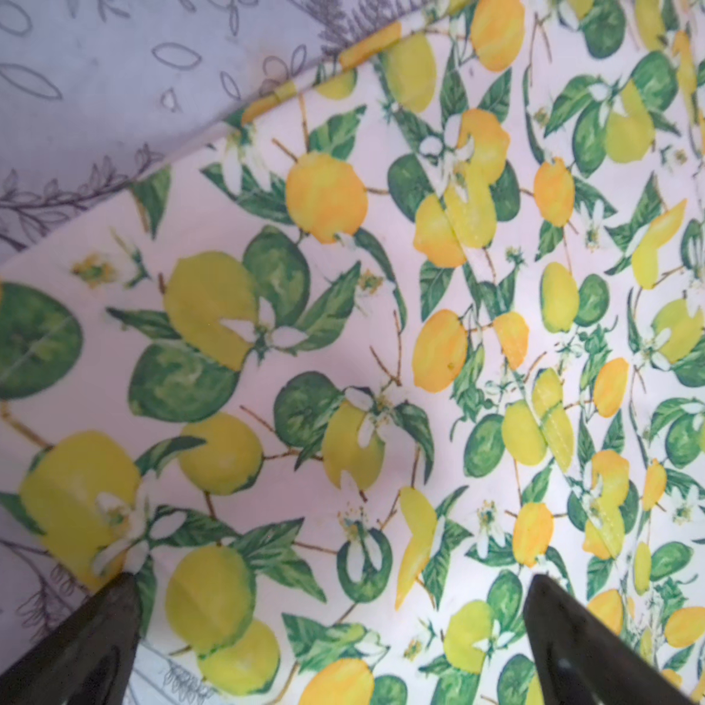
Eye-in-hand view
Q1. Tell me which way, left or right, the TCP should go for the lemon-print skirt at pixel (453, 341). Reply in plain English.
A1. The lemon-print skirt at pixel (453, 341) lies to the gripper's right.

Q2. What's the along-axis gap between the gripper tips and the lemon-print skirt at pixel (453, 341)? Reply in plain English.
A2. Measured along the approach axis, the fingertips are short of the lemon-print skirt at pixel (453, 341) by 2.4 in.

